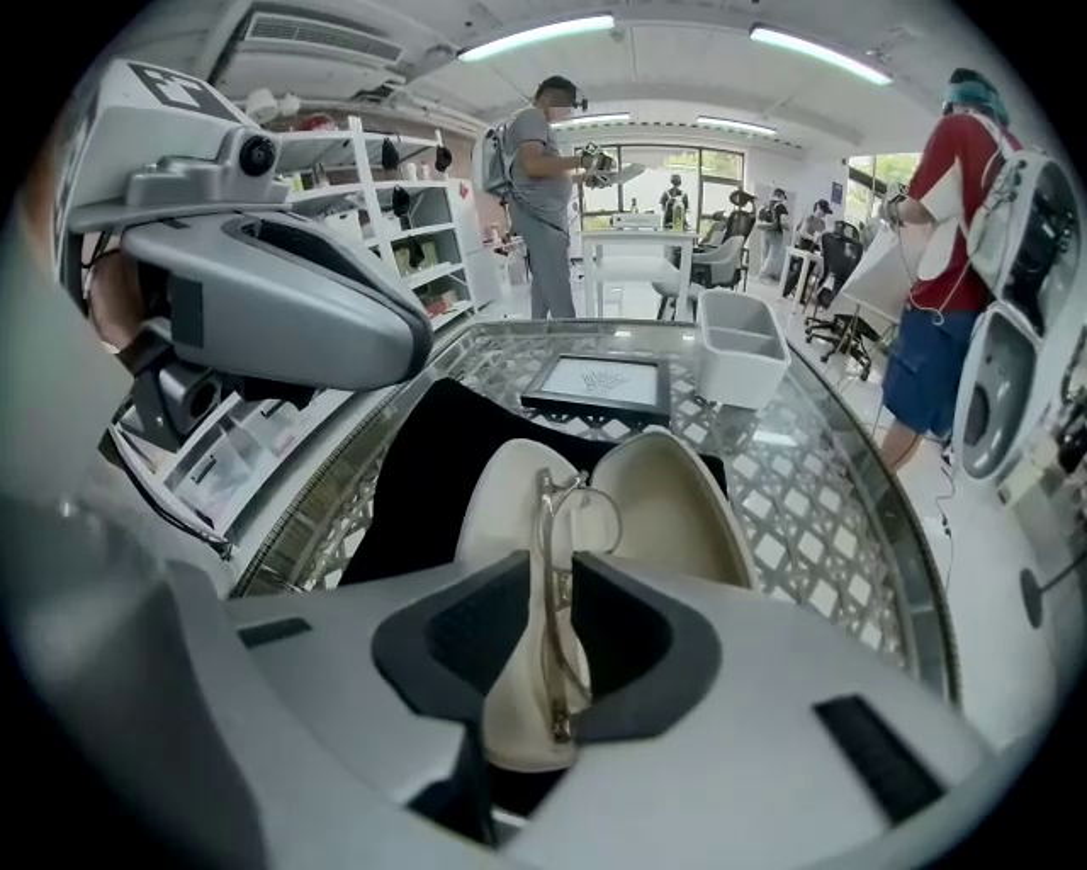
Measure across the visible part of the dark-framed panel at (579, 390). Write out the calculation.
True size ~ 15.3 cm
Edges: (527, 388), (670, 394)
Apparent size = sqrt((670 - 527)**2 + (394 - 388)**2) = 143 px
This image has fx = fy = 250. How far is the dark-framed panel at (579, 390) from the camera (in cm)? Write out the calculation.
Depth = focal length * true size / apparent size = 250 * 15.3 / 143 = 26.7 cm
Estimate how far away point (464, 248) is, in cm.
233.4
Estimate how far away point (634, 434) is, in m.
0.248
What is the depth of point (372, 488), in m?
0.235
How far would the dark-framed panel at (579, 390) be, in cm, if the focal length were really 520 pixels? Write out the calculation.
Depth = focal length * true size / apparent size = 520 * 15.3 / 143 = 55.6 cm
